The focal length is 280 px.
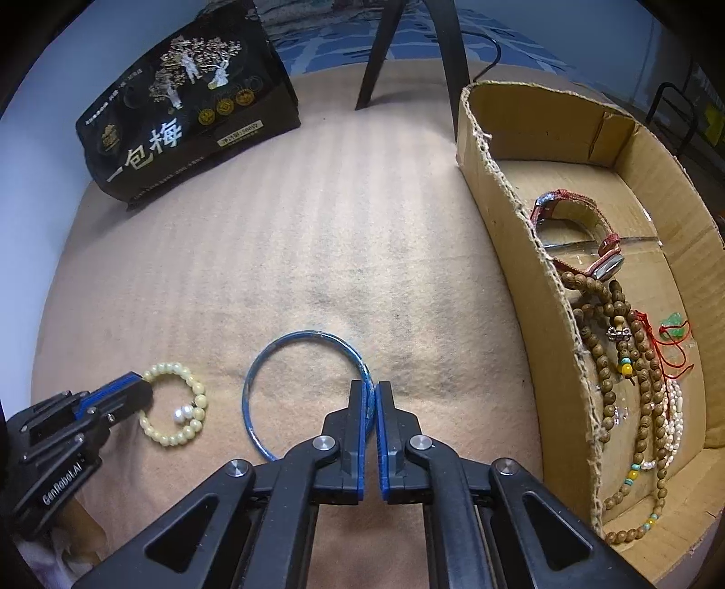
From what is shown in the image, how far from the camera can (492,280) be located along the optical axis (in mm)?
135

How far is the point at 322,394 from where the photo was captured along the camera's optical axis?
12.9 centimetres

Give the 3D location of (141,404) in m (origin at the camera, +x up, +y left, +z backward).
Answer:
(-0.059, 0.147, -0.132)

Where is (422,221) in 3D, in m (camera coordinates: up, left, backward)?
(0.054, -0.034, -0.155)

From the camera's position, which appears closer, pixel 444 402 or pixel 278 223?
pixel 444 402

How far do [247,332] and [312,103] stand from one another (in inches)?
10.08

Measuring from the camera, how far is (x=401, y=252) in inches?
5.88

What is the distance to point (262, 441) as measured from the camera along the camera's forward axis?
125mm

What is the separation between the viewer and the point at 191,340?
153 millimetres

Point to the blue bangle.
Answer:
[290,338]

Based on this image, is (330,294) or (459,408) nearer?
(459,408)

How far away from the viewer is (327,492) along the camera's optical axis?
6.5 centimetres

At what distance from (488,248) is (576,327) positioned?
91 mm

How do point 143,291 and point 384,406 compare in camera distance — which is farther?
point 143,291

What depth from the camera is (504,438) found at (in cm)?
10.7

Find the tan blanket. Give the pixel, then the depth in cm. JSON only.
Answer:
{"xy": [317, 227], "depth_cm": 16.6}

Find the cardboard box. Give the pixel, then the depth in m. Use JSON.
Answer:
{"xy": [535, 290], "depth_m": 0.085}

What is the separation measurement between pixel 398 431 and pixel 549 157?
0.694ft

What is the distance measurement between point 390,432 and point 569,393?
5.9cm

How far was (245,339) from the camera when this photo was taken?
14.7 cm
